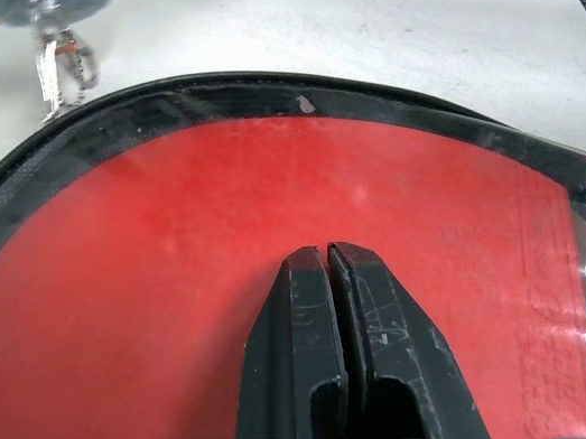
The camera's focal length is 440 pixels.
| point [536, 230] vs point [145, 36] farther | point [145, 36] |
| measured depth of point [269, 171] | 13 centimeters |
| distance camera to point [236, 123] | 14 centimeters |
| point [554, 420] z distance from camera | 9 centimeters |
| depth of point [332, 279] | 9 centimeters |
| point [226, 289] depth from viewpoint | 10 centimeters |
| 3D distance between point [269, 171] and point [226, 289] | 4 centimeters |
| Distance (point [236, 123], point [536, 230]) | 9 centimeters |
